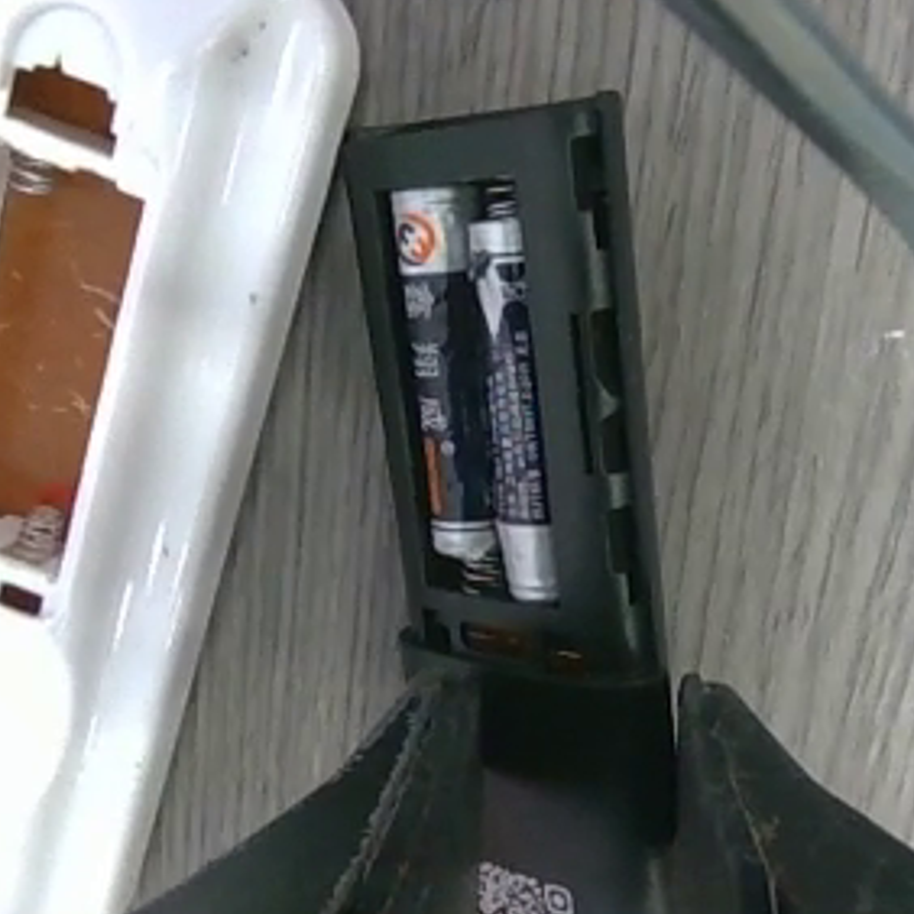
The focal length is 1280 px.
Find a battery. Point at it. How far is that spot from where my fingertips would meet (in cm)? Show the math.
Where the fingertips would meet: at (577, 710), depth ≈ 14.9 cm
Battery: at (497, 238), depth ≈ 13.0 cm
Ahead = object depth - fingertip depth = 13.0 - 14.9 = -1.9 cm
Right of the fingertips ≈ -0.8 cm
Down from the fingertips ≈ -5.1 cm
Total distance = √(ahead² + right² + down²) = √((-1.9)² + (-0.8)² + (-5.1)²) = 5.5 cm
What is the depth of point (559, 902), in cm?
15.2
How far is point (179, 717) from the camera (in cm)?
16.8
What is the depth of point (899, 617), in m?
0.16
